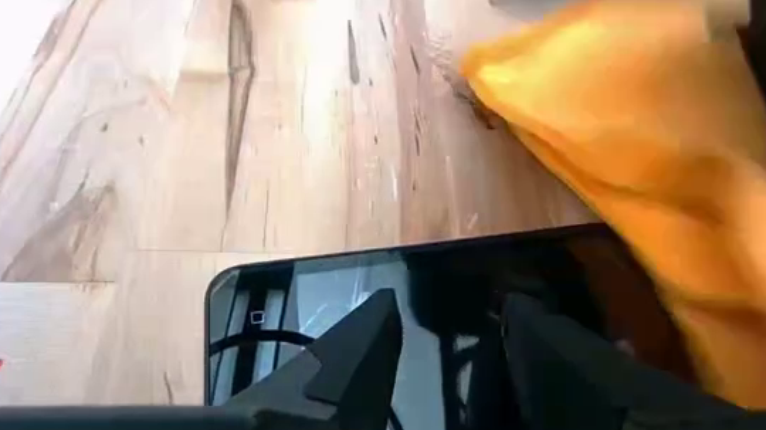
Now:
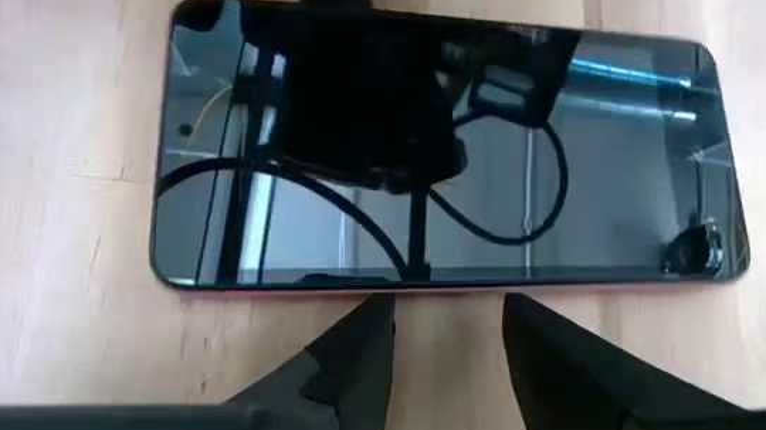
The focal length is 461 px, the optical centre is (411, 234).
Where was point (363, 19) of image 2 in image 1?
moved
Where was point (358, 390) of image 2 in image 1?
on the gripper
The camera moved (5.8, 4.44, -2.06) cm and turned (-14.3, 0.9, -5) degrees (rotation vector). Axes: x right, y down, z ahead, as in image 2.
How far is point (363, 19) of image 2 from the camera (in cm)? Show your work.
Same point in image 1: it moved, so can't triangulate
Depth: about 11.4 cm
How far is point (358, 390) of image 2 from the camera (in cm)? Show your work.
Same point in image 1: it moves with the camera, so can't triangulate
Depth: about 6.6 cm
